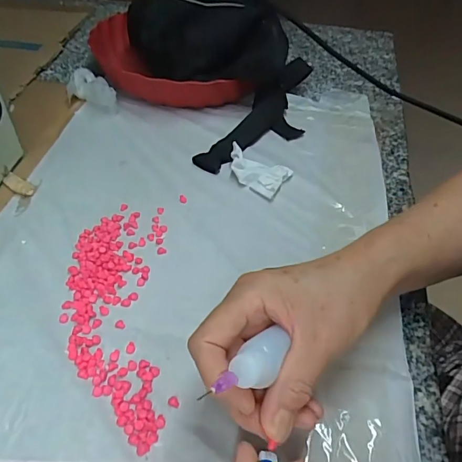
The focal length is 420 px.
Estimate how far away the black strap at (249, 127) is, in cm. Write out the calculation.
Endpoints: (207, 171), (312, 67)
Actual span ≈ 17.1 cm
Apparent span = √((312 - 207)² + (171 - 67)²) = 148 px
Distance = focal length · actual span / apparent span = 420 · 17.1 / 148 = 48.5 cm
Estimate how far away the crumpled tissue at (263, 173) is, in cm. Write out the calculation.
Endpoints: (232, 145), (292, 174)
Actual span ≈ 6.7 cm
Apparent span = √((292 - 232)² + (174 - 145)²) = 67 px
Distance = focal length · actual span / apparent span = 420 · 6.7 / 67 = 42.0 cm
